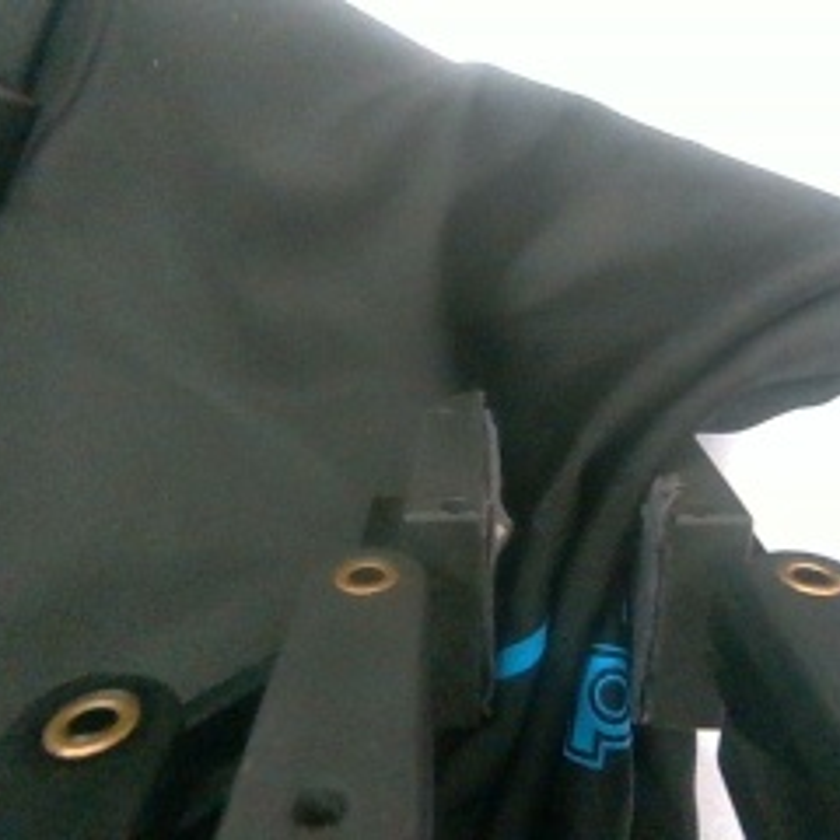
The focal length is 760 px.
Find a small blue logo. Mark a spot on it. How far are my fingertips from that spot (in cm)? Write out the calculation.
Where the fingertips would meet: pixel (528, 463), depth ≈ 11.2 cm
Small blue logo: pixel (600, 736), depth ≈ 8.5 cm
Forward = object depth - fingertip depth = 8.5 - 11.2 = -2.7 cm
Right of the fingertips ≈ 0.6 cm
Down from the fingertips ≈ 2.9 cm
Total distance = sqrt(forward^2 + right^2 + down^2) = sqrt((-2.7)^2 + 0.6^2 + 2.9^2) = 4.0 cm
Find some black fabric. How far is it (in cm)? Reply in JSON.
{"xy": [327, 229], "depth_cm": 13.2}
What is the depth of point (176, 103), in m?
0.142
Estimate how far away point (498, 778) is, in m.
0.087
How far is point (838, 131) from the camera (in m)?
0.189
